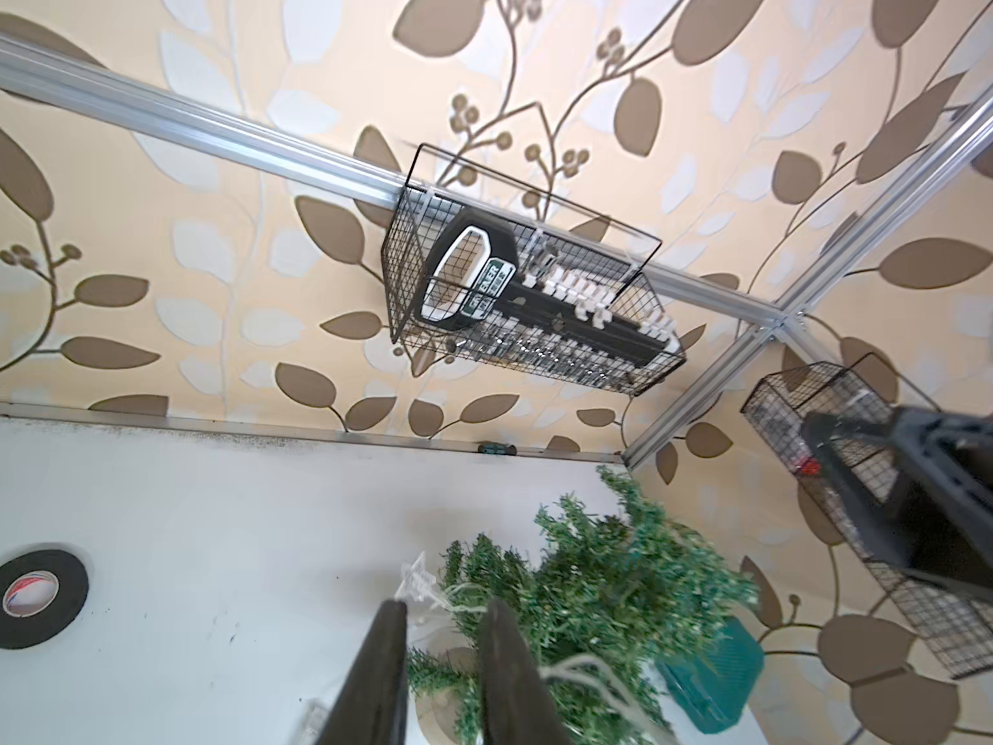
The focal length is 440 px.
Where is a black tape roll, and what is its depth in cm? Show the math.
Pixel: (5, 630)
Opposite edges: (6, 563), (54, 635)
Span in the image = √((54 - 6)² + (635 - 563)²) = 87 px
Physical span ≈ 9.1 cm
Distance from the camera = focal length · physical span / span in the image = 440 · 9.1 / 87 = 46.0 cm
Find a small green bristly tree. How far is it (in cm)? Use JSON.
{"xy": [631, 592], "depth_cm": 30.4}
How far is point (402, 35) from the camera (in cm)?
41.0
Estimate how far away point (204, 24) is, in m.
0.377
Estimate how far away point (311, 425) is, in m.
0.743
